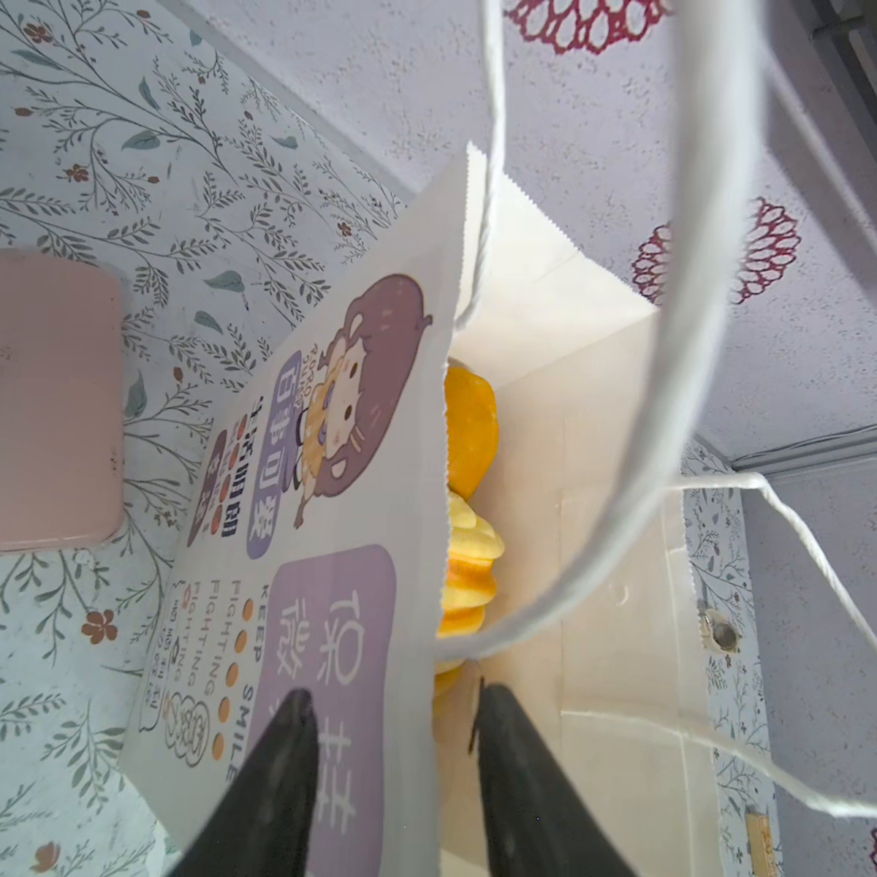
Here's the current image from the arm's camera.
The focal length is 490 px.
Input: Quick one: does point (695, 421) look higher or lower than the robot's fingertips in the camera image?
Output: In the camera image, point (695, 421) appears higher than the robot's fingertips.
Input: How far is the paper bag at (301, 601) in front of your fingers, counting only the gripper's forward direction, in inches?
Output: Approx. 1.9 inches.
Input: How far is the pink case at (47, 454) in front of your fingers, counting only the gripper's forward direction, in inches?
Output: Approx. 7.1 inches.
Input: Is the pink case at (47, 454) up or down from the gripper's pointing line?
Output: Move down.
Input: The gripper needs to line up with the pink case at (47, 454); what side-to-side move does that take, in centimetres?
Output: Should be 19.5 centimetres to the left.
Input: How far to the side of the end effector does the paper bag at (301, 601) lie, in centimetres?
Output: Probably 2.9 centimetres to the left.
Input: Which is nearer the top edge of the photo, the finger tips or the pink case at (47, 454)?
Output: The pink case at (47, 454) is closer to the top edge than the finger tips.
